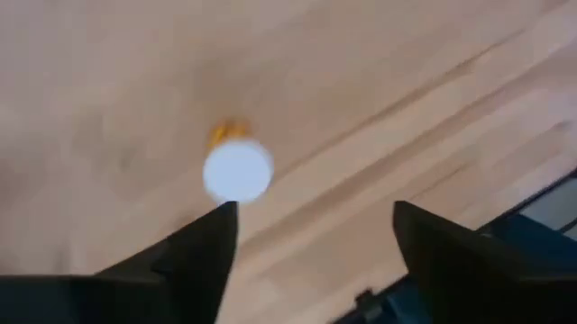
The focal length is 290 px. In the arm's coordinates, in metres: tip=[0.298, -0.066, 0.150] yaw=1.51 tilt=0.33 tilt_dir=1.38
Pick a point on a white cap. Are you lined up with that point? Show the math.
White cap: pixel (239, 169)
Where the gripper would land: (242, 119)
Offset right in the image ≈ -0.015 m
Offset up in the image ≈ -0.018 m
Image right, in the arm's axes = (cos(yaw), sin(yaw)) = (cos(1.51), sin(1.51)) = (0.061, 0.998)
Image up, in the arm's axes = (-sin(yaw), cos(yaw)) = (-0.998, 0.061)
Move = offset right × image right + offset up × image up = -0.015 × (0.061, 0.998) + (-0.018) × (-0.998, 0.061) = (0.017, -0.016) m
Goal = tip + move = (0.298, -0.066) + (0.017, -0.016) = (0.315, -0.082) m
Distance to move = √(0.017² + (-0.016)²) = 0.023 m
Lined up (within 0.02 m)? 0.023 ≥ 0.02, so no
